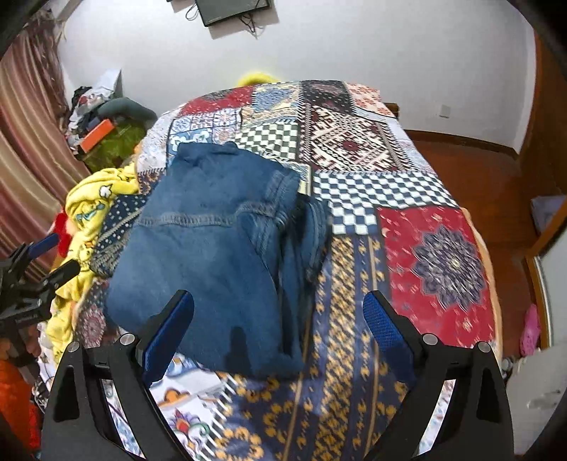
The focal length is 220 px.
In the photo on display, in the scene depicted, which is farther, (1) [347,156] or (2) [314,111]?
(2) [314,111]

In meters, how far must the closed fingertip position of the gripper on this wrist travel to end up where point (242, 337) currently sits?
0.061

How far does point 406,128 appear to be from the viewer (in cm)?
118.2

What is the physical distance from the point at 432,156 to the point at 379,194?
1214mm

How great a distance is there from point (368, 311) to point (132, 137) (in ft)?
6.001

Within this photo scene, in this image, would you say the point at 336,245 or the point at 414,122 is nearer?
the point at 336,245

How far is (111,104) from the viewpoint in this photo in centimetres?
99.9

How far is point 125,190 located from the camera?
51.8 centimetres

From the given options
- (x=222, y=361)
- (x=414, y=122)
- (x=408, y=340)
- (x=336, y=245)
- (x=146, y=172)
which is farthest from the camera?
(x=414, y=122)

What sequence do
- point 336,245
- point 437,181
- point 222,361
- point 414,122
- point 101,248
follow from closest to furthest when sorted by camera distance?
point 222,361 < point 336,245 < point 437,181 < point 101,248 < point 414,122

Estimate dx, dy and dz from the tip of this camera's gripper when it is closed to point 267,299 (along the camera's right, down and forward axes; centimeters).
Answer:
(-0.8, 1.6, 4.1)

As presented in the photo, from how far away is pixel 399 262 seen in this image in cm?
22.3

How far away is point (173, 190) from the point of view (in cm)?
26.0

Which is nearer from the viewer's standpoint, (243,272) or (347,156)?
(243,272)

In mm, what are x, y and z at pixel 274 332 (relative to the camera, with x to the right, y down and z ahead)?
(-1, 75, 158)

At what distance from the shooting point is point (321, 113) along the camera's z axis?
1.472 feet

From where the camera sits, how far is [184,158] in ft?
0.965

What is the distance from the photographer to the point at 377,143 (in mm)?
407

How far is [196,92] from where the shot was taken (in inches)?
47.32

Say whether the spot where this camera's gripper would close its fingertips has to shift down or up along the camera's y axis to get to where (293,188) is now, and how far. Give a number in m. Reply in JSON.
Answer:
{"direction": "up", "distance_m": 0.086}

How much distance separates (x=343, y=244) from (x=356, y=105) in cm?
44.3

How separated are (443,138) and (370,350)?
165.3 cm

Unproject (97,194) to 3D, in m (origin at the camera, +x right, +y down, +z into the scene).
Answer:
(-0.491, -0.112, 0.447)

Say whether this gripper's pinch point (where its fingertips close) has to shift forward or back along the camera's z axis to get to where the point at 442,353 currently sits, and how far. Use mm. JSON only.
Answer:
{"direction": "back", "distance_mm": 76}

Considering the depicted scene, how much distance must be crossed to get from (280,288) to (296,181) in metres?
0.115

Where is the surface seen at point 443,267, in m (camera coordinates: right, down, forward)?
(0.194, 0.038, 0.198)

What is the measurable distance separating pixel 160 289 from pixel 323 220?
0.191m
